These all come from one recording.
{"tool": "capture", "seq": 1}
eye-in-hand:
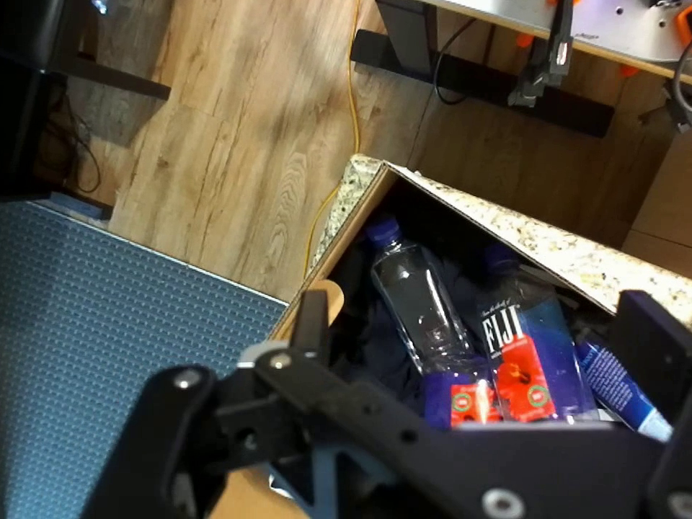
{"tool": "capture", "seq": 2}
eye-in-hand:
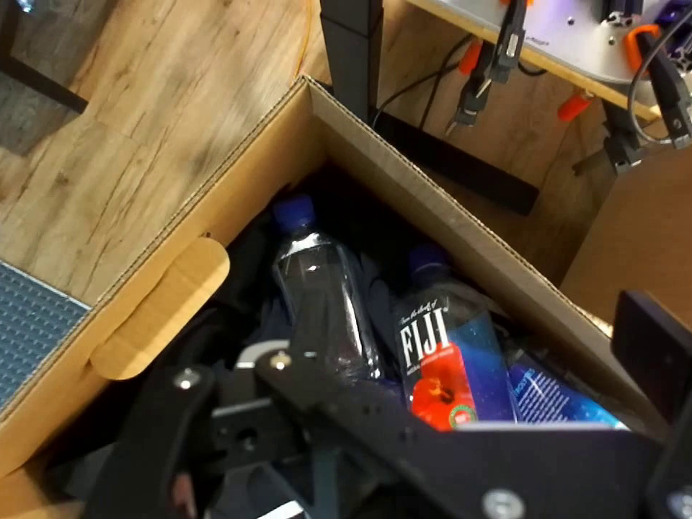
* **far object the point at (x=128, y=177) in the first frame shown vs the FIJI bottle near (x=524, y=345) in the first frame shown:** the point at (x=128, y=177) in the first frame shown
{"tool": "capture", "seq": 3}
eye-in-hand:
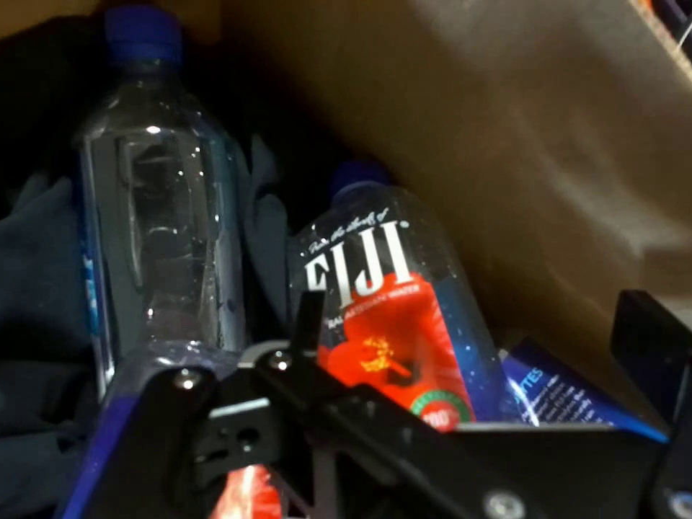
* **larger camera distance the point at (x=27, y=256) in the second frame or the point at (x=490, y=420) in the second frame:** the point at (x=27, y=256) in the second frame
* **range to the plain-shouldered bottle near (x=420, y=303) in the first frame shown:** 502 mm
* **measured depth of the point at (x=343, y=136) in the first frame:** 1479 mm
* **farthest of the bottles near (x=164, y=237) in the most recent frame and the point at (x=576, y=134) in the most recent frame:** the bottles near (x=164, y=237) in the most recent frame
